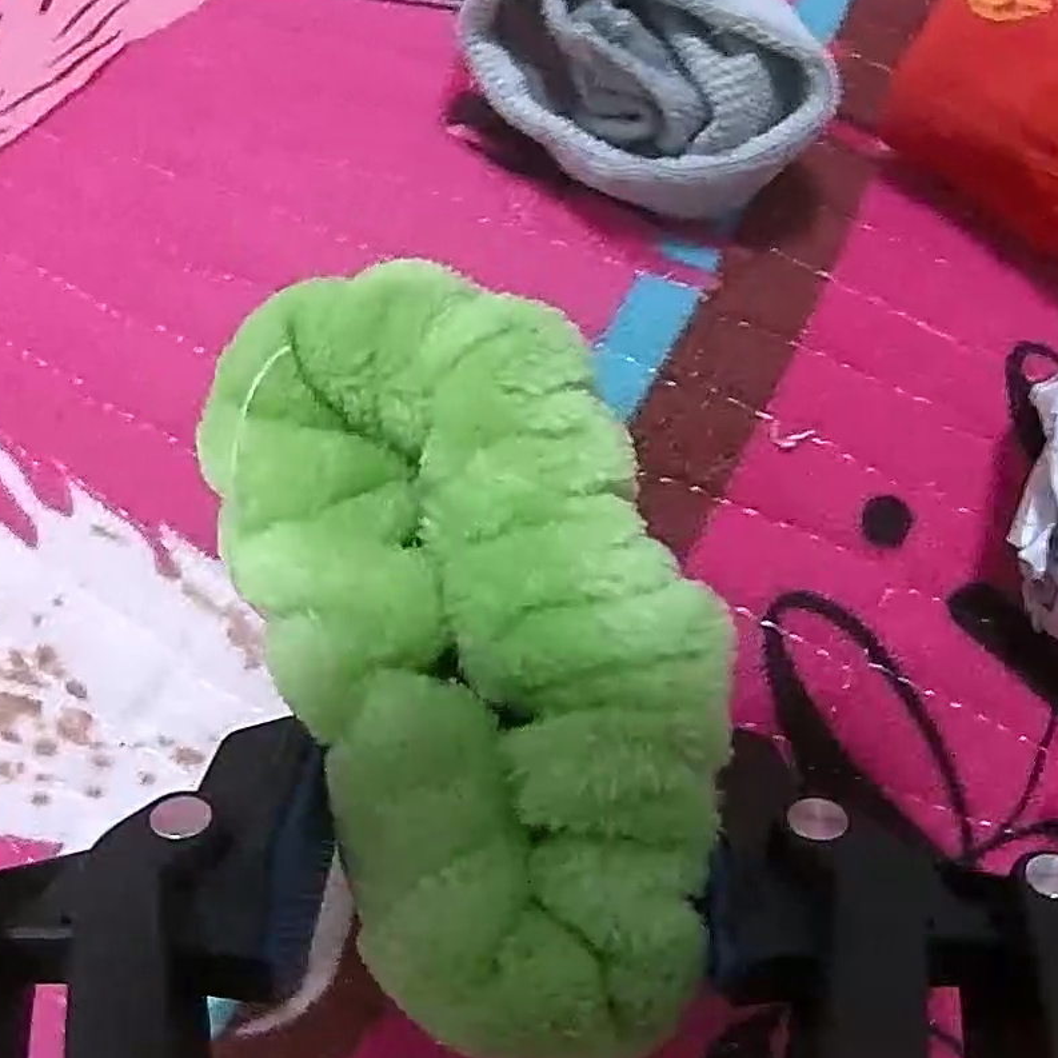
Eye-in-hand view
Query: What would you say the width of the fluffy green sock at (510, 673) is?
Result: 4.4 cm
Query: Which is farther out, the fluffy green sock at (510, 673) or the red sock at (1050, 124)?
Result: the red sock
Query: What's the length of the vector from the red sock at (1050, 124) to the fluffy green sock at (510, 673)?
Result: 13.9 cm
